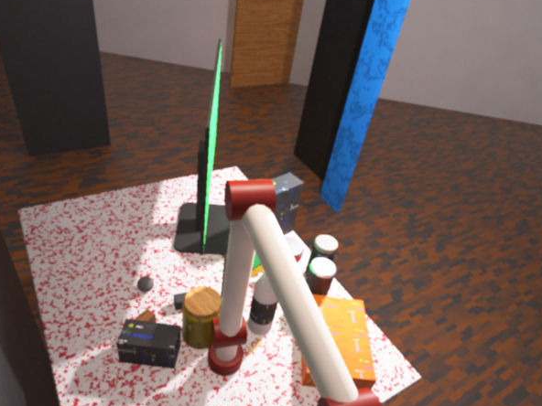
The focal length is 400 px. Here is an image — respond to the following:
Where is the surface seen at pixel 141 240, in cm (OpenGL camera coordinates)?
(-36.3, -10.7, -111.0)

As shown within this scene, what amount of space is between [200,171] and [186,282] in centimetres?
28.8

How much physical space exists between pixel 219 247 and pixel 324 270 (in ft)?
1.065

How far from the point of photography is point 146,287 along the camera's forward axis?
95.2 centimetres

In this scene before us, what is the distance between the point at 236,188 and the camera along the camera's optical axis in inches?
21.48

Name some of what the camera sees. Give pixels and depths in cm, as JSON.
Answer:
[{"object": "ball", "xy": [145, 283], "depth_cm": 95.0}, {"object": "can", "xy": [320, 276], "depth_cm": 94.0}, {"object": "box", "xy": [149, 343], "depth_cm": 79.0}, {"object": "bottle", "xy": [262, 307], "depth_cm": 86.3}]

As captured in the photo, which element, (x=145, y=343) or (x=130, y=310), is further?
(x=130, y=310)

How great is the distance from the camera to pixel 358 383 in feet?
2.706

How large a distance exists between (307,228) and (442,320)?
88.5 centimetres

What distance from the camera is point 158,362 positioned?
2.678 feet

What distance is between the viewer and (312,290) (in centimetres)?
97.5

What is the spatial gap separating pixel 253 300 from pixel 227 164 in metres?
2.024

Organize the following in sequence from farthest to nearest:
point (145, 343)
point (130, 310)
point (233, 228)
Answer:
1. point (130, 310)
2. point (145, 343)
3. point (233, 228)

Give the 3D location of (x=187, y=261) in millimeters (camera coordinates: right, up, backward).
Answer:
(-227, -161, -1073)

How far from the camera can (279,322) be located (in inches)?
37.84

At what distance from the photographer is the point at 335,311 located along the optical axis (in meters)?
0.944

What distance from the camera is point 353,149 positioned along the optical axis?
7.540 feet
